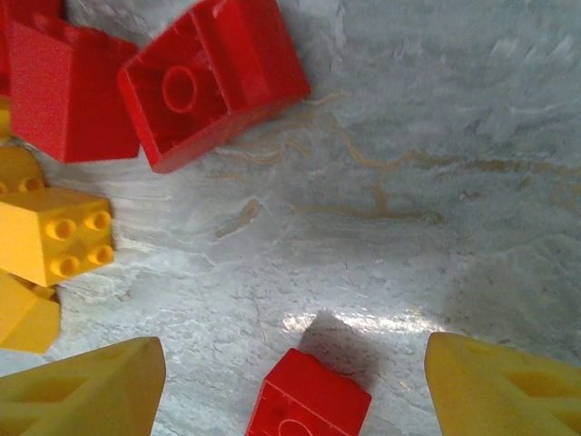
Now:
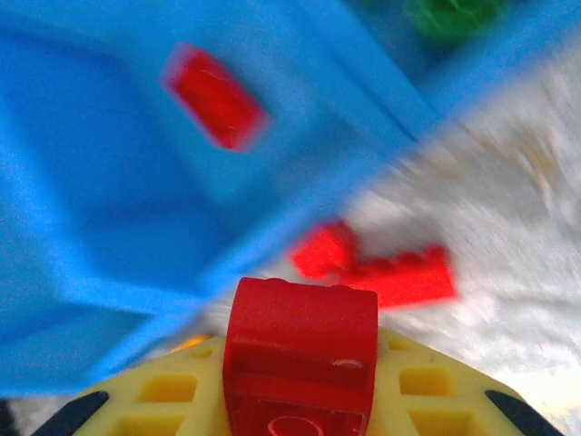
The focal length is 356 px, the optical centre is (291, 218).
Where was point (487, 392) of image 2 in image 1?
on the gripper
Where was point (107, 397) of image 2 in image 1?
on the gripper
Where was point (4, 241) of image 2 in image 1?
out of view
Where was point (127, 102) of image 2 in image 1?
out of view
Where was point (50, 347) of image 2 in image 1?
out of view
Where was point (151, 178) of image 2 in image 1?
out of view
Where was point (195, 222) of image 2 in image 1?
out of view
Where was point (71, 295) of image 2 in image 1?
out of view
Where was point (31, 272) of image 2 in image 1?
out of view
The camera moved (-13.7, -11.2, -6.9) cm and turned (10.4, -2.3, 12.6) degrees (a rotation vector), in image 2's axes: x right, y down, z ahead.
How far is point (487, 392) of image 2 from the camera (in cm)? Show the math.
In image 1: it moves with the camera, so can't triangulate
Estimated depth ≈ 6.2 cm
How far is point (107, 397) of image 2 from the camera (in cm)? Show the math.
In image 1: it moves with the camera, so can't triangulate
Estimated depth ≈ 6.2 cm
